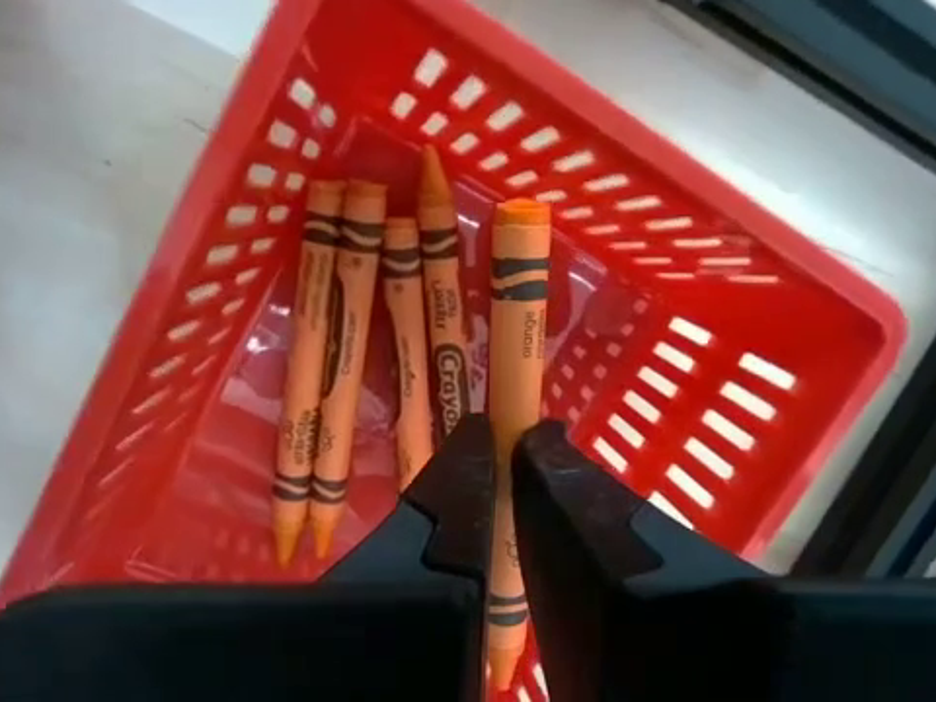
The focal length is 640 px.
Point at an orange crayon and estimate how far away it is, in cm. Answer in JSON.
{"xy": [365, 194], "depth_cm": 13.1}
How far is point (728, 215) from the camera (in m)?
0.103
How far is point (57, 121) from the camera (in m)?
0.130
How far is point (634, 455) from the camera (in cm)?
15.0
